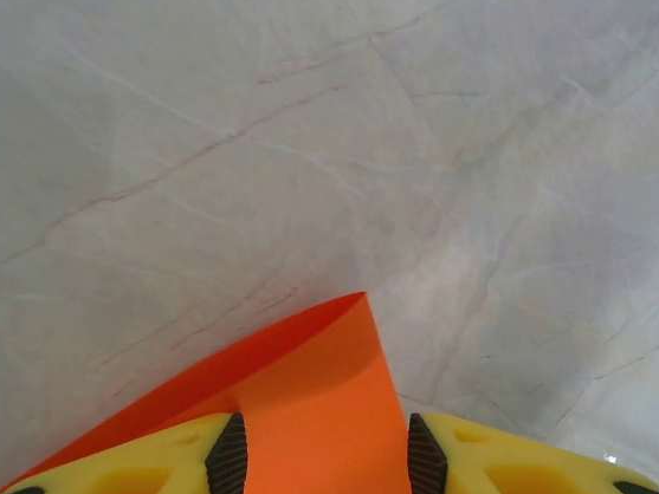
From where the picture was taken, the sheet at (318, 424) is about 114 mm away.
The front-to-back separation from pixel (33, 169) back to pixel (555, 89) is 69 mm.
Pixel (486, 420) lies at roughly 158 mm from the camera.
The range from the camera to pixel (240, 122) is 92 mm.
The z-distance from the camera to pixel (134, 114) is 81 mm.
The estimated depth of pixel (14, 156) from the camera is 73 mm.
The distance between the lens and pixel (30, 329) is 78 mm.
